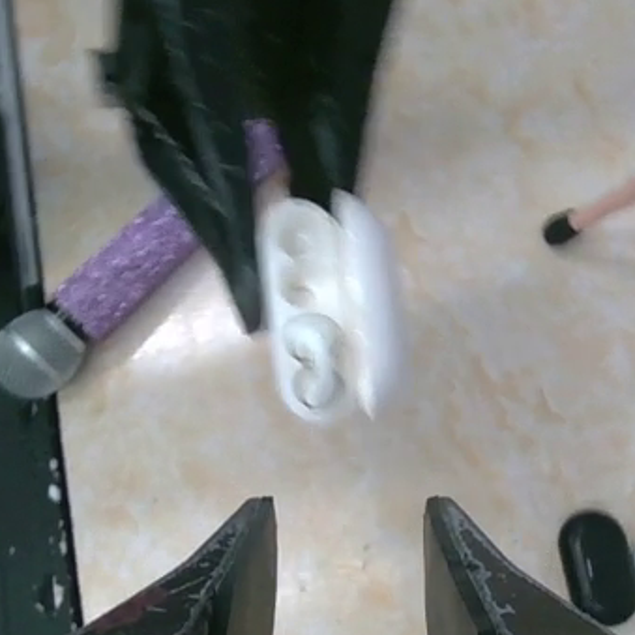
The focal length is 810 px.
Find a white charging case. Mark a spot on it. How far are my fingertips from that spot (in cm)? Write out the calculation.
Where the fingertips would meet: pixel (351, 514), depth: about 14.9 cm
White charging case: pixel (324, 257), depth: about 24.3 cm
Ahead = object depth - fingertip depth = 24.3 - 14.9 = 9.4 cm
Right of the fingertips: about -1.1 cm
Down from the fingertips: about -6.4 cm
Distance = sqrt(ahead^2 + right^2 + down^2) = sqrt(9.4^2 + (-1.1)^2 + (-6.4)^2) = 11.4 cm
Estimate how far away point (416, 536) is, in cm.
49.2
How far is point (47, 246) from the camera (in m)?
0.56
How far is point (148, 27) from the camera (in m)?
0.23
